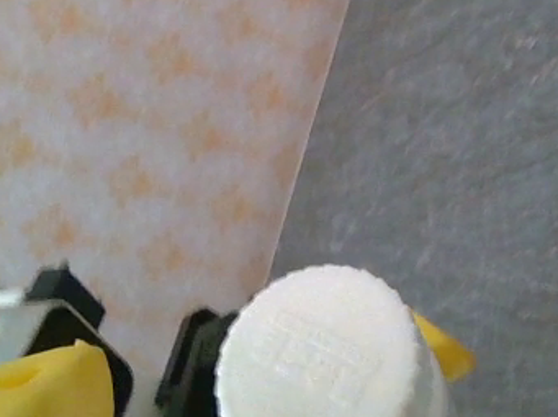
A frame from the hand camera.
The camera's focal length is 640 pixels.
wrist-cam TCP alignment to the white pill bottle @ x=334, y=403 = 0.3 inches to the left, 0.9 inches down
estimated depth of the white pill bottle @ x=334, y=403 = 4.6 inches
